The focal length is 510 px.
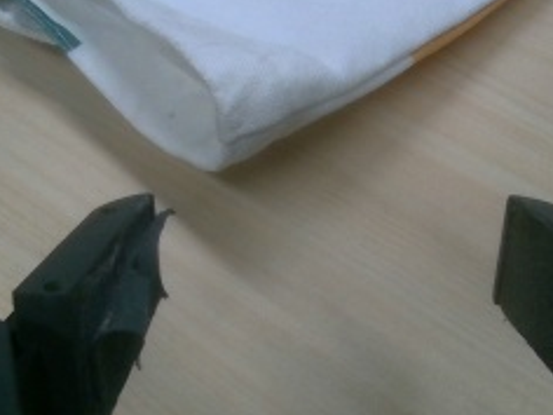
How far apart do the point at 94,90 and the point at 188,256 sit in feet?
0.237

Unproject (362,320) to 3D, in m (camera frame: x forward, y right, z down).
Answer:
(0.133, 0.022, 0.029)

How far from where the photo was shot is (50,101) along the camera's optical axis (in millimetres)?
169

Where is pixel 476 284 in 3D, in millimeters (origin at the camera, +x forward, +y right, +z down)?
(138, 54, 21)

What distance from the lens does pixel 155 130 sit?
0.500ft

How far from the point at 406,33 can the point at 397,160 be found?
0.043 meters

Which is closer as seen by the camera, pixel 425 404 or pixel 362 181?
pixel 425 404

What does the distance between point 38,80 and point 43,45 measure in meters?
0.017

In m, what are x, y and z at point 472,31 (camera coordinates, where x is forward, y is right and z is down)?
(0.190, 0.074, -0.067)

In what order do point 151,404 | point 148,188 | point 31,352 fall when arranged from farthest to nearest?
point 148,188 > point 151,404 > point 31,352

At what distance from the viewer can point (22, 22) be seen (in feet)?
0.583

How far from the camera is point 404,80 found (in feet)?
0.579

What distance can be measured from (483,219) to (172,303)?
0.092 metres

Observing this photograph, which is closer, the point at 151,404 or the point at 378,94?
the point at 151,404

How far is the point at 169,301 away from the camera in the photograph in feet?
0.445

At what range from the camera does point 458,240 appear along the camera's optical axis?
0.145 metres

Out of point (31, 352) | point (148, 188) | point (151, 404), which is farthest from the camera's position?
point (148, 188)

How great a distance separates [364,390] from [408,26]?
11.5 cm

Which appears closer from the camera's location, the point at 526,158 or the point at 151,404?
the point at 151,404

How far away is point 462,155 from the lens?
16.0 cm

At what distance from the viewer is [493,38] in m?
0.188

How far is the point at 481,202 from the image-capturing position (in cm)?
15.1

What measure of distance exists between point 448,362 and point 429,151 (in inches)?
2.58
